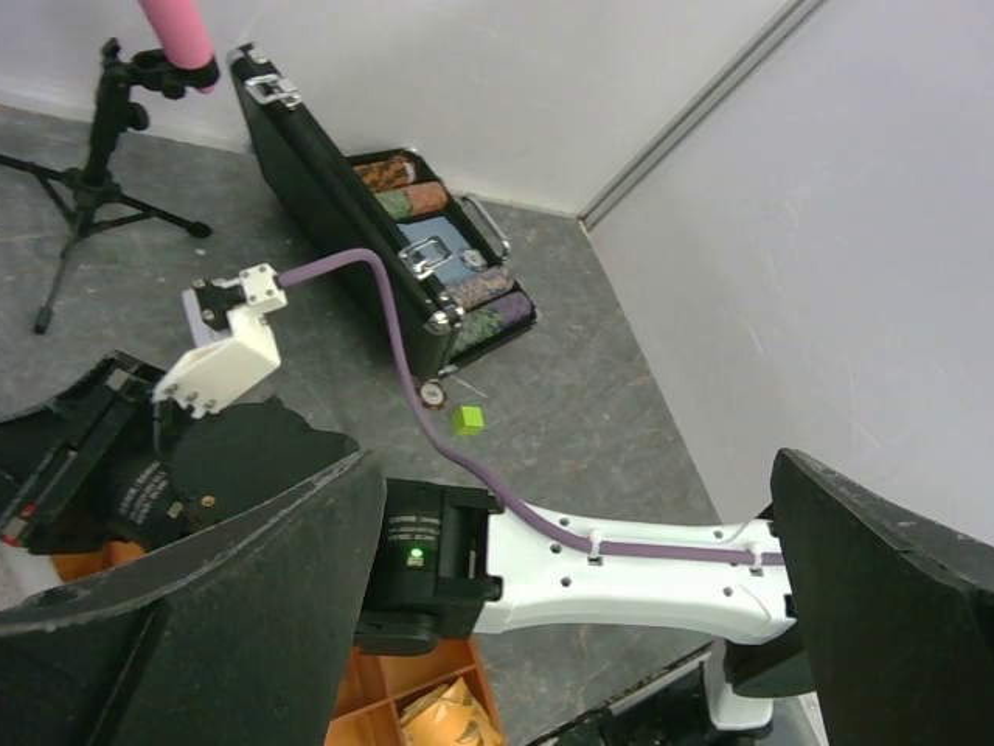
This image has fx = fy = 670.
What forward advance puts the fingertips level with the white basket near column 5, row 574? Reply in plain English.
Answer: Roughly 5.8 cm.
The white basket left of the gripper?
Answer: Yep.
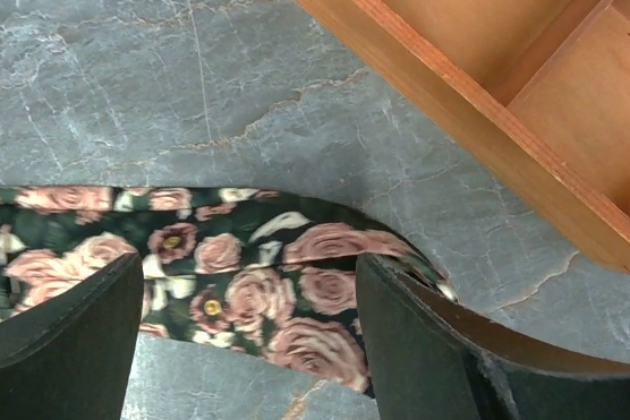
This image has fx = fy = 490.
What forward advance puts the fingertips level with the wooden tray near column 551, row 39? Reply in plain English.
Answer: Roughly 9.0 cm.
The wooden tray left of the gripper?
Answer: Nope.
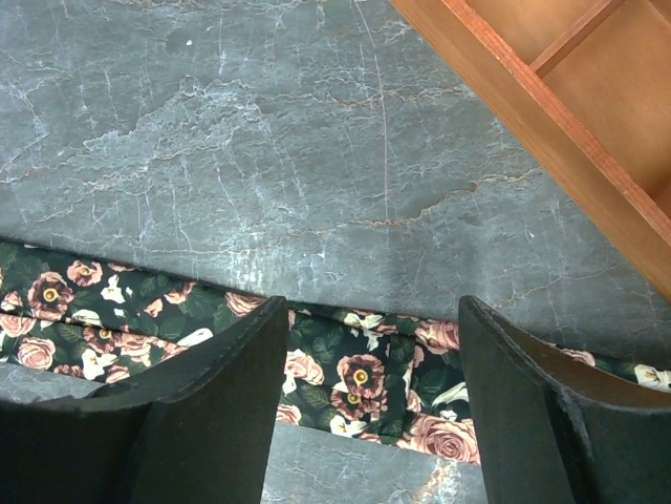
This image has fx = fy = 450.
What forward advance puts the fingertips level with the wooden tray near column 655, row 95? Reply in plain English.
Answer: Roughly 11.1 cm.
The wooden tray left of the gripper?
Answer: Nope.
